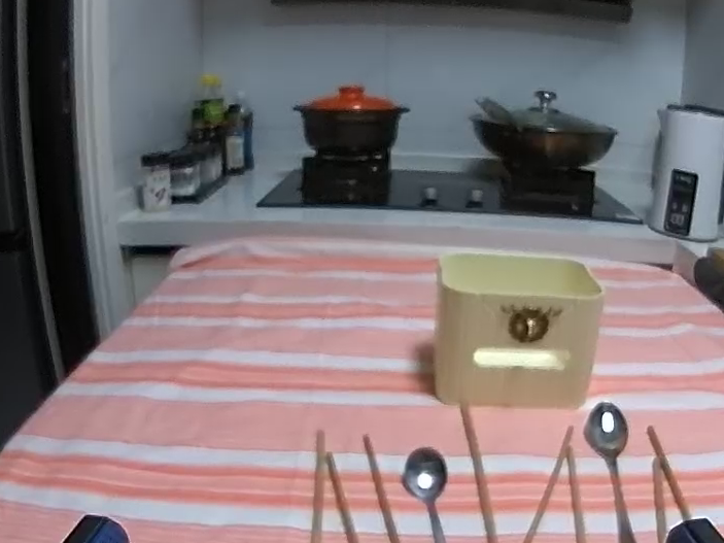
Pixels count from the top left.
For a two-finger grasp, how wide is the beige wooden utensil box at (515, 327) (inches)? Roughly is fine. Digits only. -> 6
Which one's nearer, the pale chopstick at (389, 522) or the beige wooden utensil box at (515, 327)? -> pale chopstick
